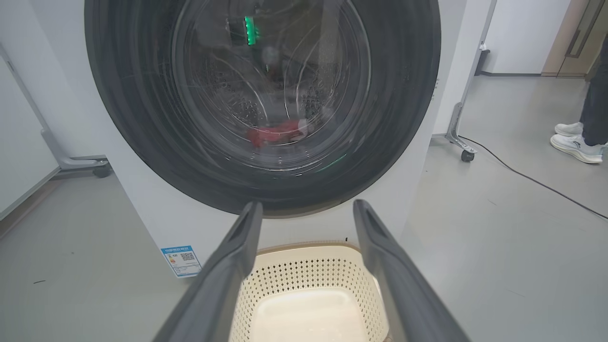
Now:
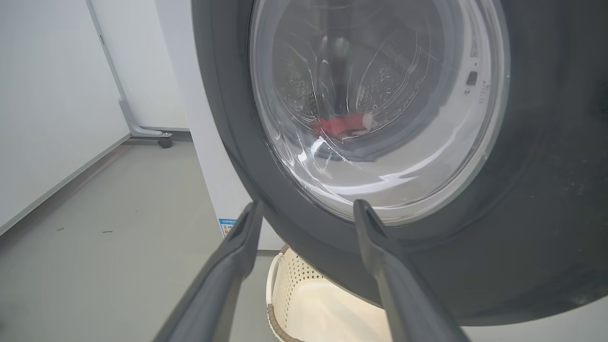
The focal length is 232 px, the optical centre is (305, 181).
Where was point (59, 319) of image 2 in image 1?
out of view
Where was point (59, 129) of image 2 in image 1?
out of view
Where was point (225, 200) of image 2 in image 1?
[165, 228]
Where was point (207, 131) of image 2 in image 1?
[126, 157]
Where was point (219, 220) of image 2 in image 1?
[162, 250]
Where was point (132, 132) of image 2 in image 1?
[61, 165]
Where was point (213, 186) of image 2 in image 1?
[148, 214]
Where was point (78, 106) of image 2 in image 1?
out of view
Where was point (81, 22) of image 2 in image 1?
out of view
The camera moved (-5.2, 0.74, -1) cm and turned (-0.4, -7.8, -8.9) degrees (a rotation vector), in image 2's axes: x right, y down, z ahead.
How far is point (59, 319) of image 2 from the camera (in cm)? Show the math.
Match in image 1: out of view, so can't triangulate
Depth by eye ≈ 37.1 cm
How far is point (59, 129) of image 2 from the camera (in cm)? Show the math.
Match in image 1: out of view, so can't triangulate
Depth by eye ≈ 73.9 cm
